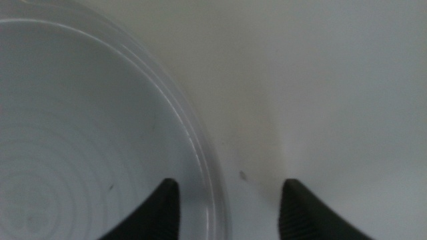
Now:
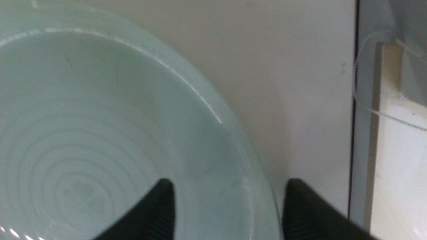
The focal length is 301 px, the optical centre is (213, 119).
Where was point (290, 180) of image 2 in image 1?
on the gripper
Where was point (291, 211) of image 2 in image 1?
on the gripper
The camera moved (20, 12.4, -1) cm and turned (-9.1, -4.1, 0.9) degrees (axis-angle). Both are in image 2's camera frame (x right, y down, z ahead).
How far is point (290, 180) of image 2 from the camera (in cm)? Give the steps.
In image 1: it moves with the camera, so can't triangulate
Depth ≈ 11.3 cm
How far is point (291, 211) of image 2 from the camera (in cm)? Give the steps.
In image 1: it moves with the camera, so can't triangulate
Depth ≈ 10.6 cm
